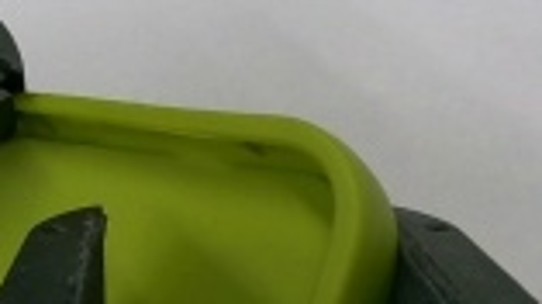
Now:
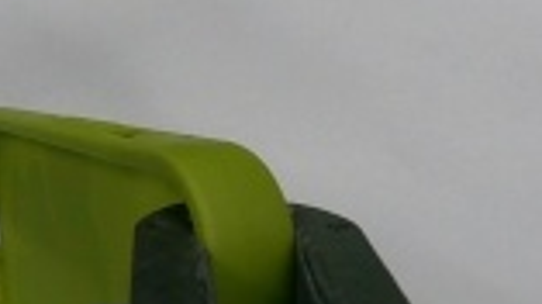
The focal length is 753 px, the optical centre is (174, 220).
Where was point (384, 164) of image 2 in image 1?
out of view
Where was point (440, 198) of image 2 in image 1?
out of view
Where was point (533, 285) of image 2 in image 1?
out of view
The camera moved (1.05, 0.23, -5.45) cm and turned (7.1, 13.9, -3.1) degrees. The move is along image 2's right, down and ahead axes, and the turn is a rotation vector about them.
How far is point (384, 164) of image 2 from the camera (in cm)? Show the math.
In image 1: out of view, so can't triangulate
Depth by eye ≈ 29.6 cm
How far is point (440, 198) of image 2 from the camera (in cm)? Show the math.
In image 1: out of view, so can't triangulate
Depth by eye ≈ 28.1 cm
